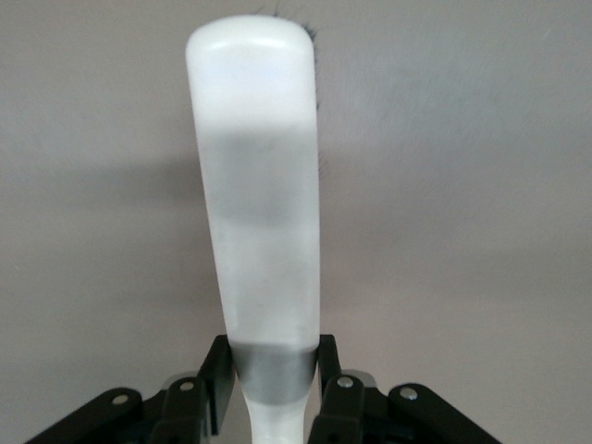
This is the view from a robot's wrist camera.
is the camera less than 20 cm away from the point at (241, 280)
Yes.
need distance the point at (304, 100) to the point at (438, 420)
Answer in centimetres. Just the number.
9.6
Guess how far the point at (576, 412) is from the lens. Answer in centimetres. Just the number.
27.7
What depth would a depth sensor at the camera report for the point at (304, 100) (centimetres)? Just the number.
10.3
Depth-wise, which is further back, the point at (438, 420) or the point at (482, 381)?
point at (482, 381)
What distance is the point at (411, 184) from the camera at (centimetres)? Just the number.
24.1
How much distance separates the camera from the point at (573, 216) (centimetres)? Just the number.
24.2
